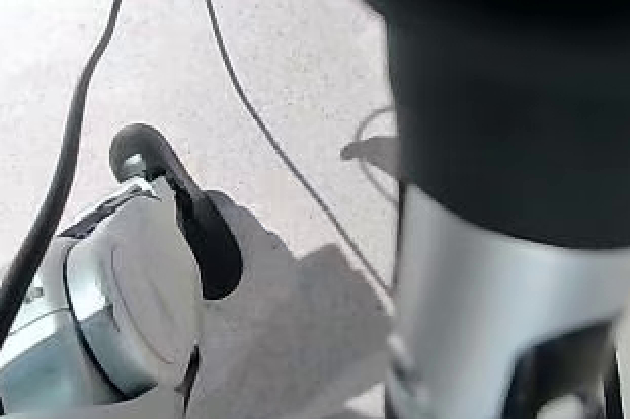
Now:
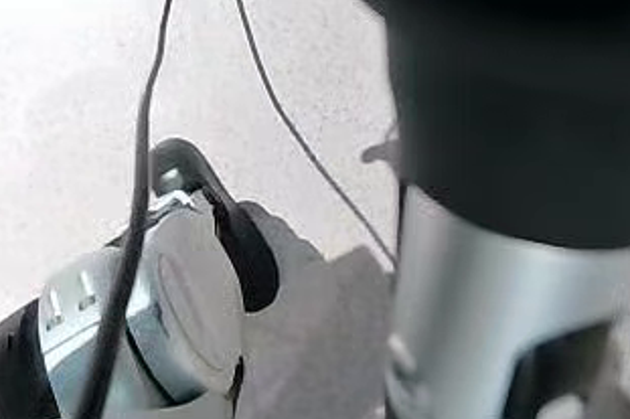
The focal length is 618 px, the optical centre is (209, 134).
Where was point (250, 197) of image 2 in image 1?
[215, 185]
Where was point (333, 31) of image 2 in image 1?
[298, 17]
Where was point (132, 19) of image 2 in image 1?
[95, 1]
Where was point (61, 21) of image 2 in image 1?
[22, 1]
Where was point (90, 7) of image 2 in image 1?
out of view
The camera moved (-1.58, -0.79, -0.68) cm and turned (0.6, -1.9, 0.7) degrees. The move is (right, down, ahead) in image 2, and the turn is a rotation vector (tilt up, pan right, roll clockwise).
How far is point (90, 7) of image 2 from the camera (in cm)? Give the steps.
Match in image 1: out of view, so can't triangulate
Depth by eye: about 63.4 cm
